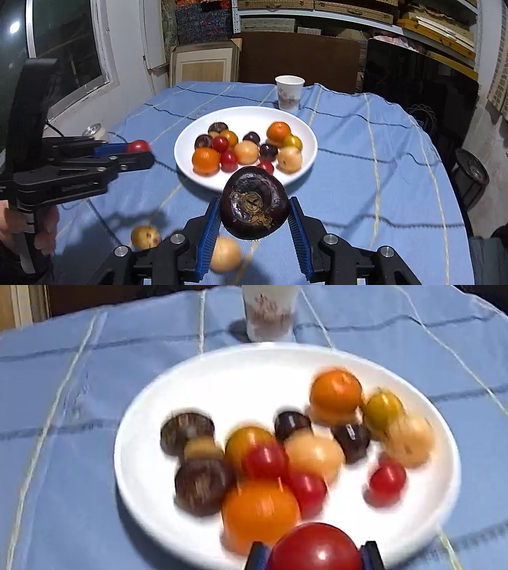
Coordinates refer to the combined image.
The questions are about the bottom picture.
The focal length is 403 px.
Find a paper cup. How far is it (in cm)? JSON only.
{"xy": [271, 300], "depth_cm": 41.1}
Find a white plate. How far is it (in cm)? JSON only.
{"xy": [161, 417], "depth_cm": 31.4}
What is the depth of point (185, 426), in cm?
29.3
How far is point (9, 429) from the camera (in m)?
0.315
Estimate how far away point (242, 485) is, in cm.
23.7
